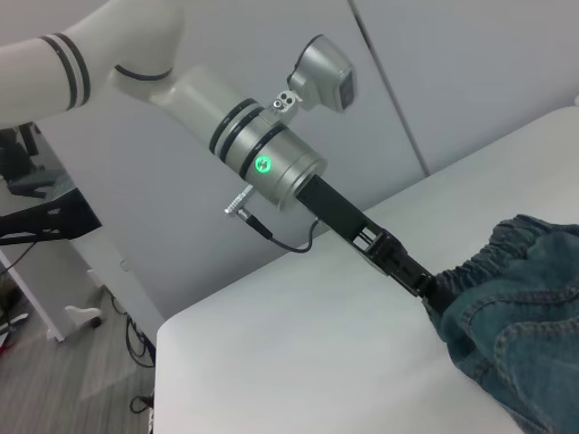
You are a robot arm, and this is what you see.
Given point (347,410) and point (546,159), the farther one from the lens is point (546,159).
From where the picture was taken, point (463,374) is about 504 mm away.
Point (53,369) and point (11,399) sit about 184 mm from each other.
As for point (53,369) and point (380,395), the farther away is point (53,369).
